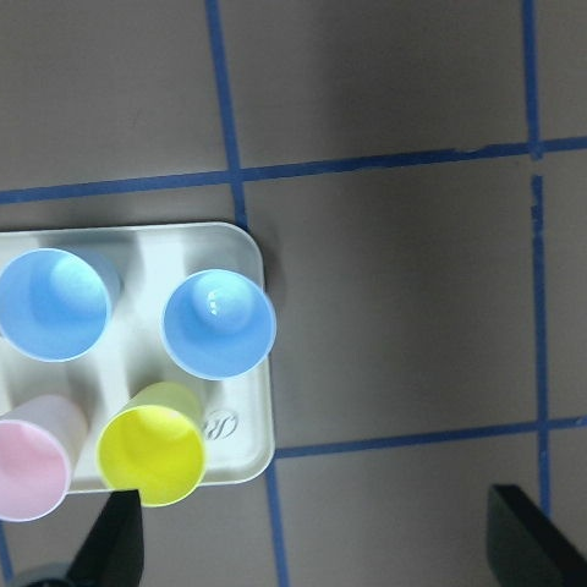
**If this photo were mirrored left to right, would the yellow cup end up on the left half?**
no

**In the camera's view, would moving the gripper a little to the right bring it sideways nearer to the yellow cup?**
no

